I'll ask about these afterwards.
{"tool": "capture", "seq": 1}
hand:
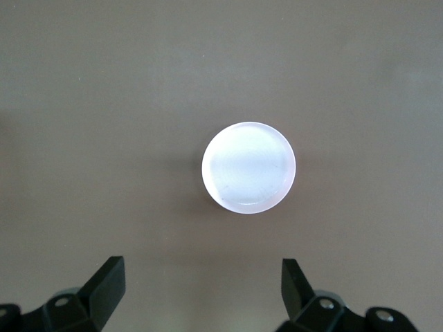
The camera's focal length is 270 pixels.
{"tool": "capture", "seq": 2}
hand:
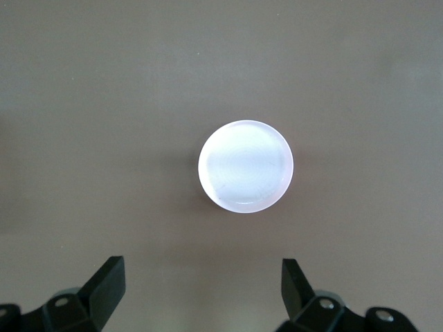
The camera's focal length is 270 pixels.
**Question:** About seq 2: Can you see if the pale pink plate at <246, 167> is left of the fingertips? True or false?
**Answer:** False.

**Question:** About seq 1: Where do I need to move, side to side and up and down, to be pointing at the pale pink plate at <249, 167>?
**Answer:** Right by 6.8 cm / up by 1.4 cm.

